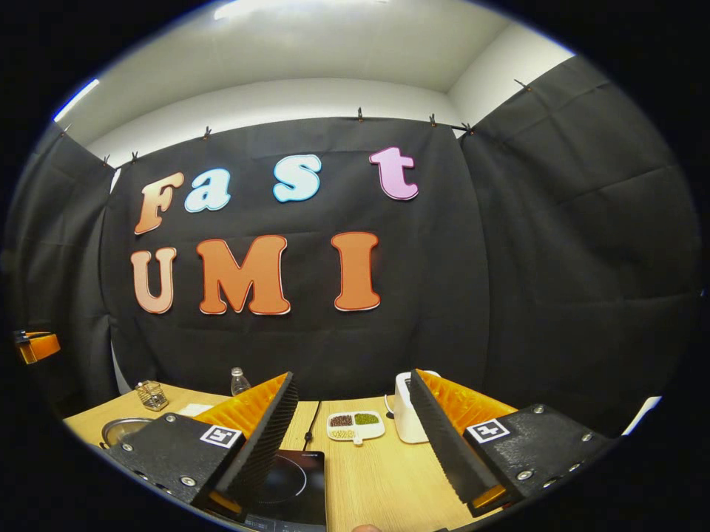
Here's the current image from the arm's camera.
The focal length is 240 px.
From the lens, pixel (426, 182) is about 94.6cm away.
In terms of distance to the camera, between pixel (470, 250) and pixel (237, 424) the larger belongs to pixel (470, 250).
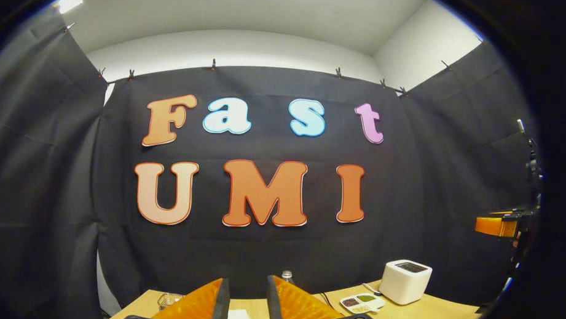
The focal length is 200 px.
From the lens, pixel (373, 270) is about 76.6cm away.
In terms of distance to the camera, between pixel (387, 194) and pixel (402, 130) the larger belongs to pixel (402, 130).
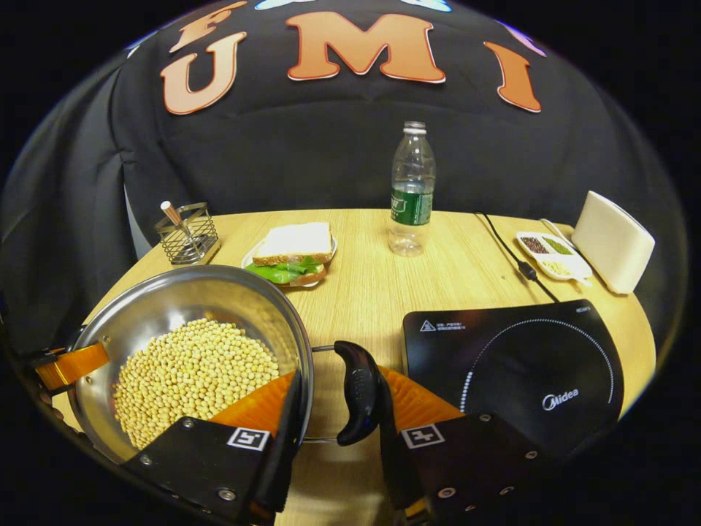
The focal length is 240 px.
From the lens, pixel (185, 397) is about 14.5cm away.
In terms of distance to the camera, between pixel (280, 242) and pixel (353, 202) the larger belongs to pixel (353, 202).
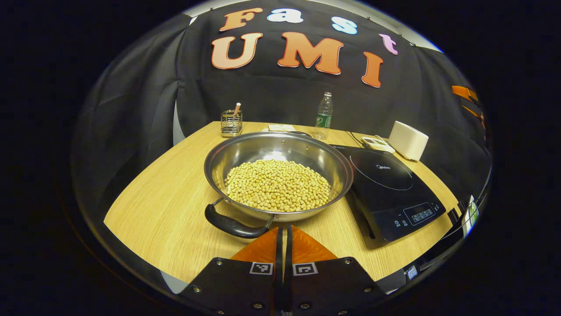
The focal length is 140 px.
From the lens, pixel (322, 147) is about 31.9cm away.
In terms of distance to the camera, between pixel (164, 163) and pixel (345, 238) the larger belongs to pixel (164, 163).
